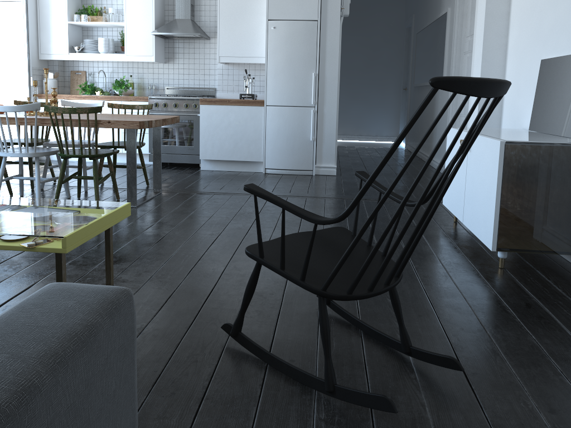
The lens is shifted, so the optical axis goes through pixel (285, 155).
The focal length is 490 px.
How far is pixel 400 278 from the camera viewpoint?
1709mm

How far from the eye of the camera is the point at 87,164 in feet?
20.7

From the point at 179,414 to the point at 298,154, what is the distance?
177 inches

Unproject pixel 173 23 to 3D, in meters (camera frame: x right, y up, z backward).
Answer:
(-1.45, 1.71, -6.35)

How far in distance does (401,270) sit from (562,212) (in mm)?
6968

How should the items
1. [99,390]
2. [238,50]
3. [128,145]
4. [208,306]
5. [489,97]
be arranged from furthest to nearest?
[238,50]
[128,145]
[208,306]
[489,97]
[99,390]

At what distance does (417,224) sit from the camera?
5.02ft

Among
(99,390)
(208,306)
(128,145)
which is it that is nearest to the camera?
(99,390)

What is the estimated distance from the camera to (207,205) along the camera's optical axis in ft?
13.6

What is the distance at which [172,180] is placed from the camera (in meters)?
5.32

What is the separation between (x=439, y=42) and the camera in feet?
22.1

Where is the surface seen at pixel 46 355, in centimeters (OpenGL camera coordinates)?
(-42, -35, -86)

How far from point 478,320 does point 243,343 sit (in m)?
1.04

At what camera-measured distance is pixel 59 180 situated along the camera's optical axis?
391cm

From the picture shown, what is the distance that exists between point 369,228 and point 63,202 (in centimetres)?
271

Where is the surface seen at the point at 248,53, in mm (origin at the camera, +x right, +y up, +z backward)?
(-453, 1269, -6091)

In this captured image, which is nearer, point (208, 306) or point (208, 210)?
point (208, 306)

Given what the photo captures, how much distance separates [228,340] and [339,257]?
55 cm

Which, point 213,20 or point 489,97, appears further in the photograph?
point 213,20

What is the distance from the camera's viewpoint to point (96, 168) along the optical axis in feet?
12.8

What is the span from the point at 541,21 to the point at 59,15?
222 inches

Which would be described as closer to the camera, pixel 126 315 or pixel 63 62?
pixel 126 315

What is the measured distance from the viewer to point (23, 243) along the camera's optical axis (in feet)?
6.16
